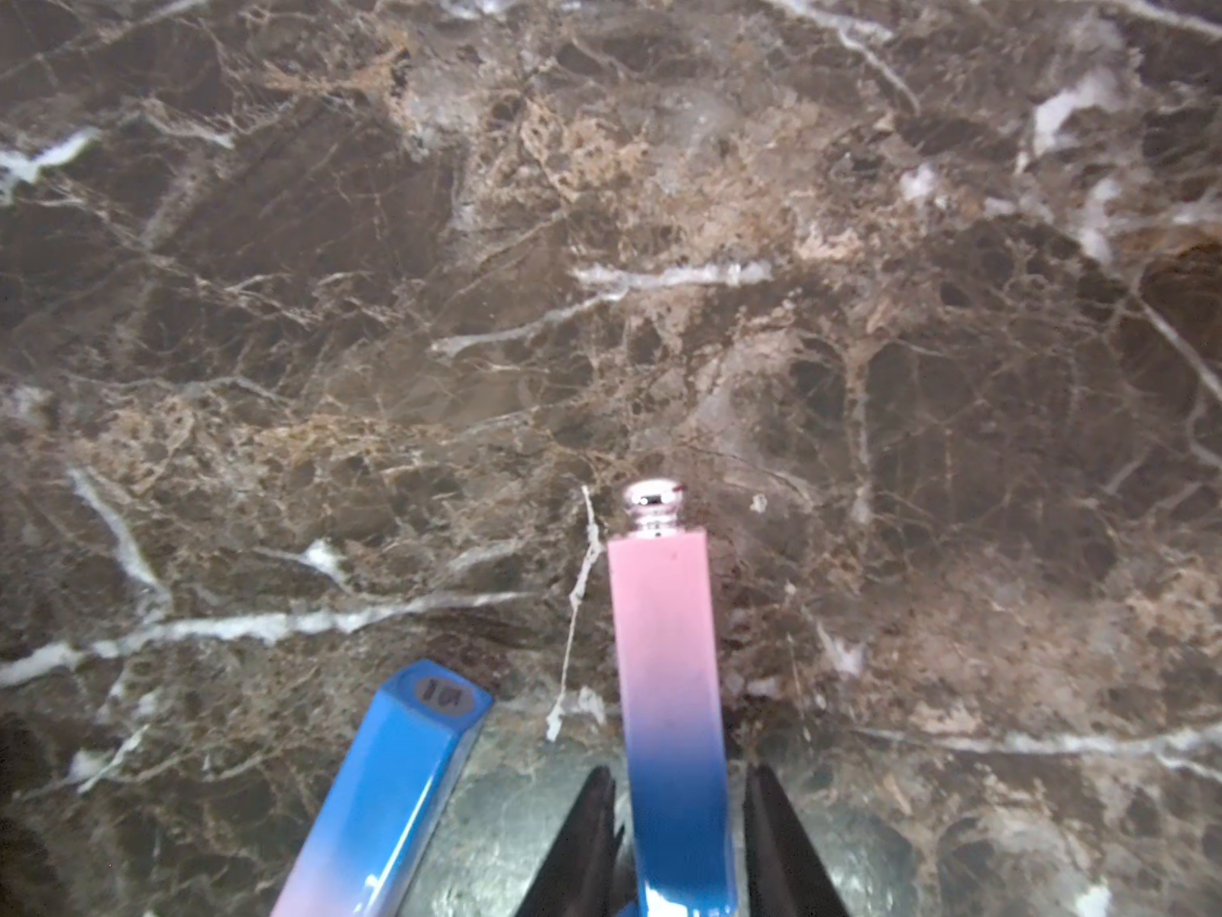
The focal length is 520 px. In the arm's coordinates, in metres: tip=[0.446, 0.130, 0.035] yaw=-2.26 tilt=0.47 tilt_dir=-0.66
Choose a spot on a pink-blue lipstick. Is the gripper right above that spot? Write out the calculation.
Pink-blue lipstick: at (665, 636)
Going straight down, the gripper lands at: (680, 739)
Gap right in the picture: about -0.004 m
Gap up in the picture: about 0.019 m
Picture right, in the arm's axes = (cos(yaw), sin(yaw)) = (cos(-2.26), sin(-2.26)) = (-0.636, -0.772)
Picture up, in the arm's axes = (-sin(yaw), cos(yaw)) = (0.772, -0.636)
Move = gap right * picture right + gap up * picture up = -0.004 * (-0.636, -0.772) + 0.019 * (0.772, -0.636) = (0.017, -0.009) m
New position = tip + move = (0.446, 0.130) + (0.017, -0.009) = (0.463, 0.121) m
Length of the move = sqrt(0.017^2 + (-0.009)^2) = 0.019 m
Lined up (within 0.02 m)? 0.019 < 0.02, so yes
